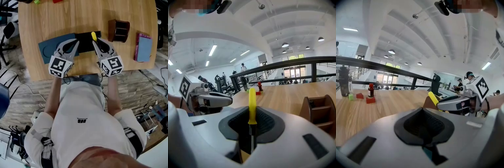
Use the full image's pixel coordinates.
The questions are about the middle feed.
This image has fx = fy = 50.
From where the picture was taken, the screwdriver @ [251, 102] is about 11 centimetres away.
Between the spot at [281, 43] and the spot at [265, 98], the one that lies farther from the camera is the spot at [281, 43].
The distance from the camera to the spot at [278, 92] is 41 centimetres.
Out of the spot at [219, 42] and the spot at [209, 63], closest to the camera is the spot at [219, 42].
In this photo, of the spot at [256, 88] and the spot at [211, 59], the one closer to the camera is the spot at [256, 88].
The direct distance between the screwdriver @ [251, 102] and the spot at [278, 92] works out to 38 centimetres.
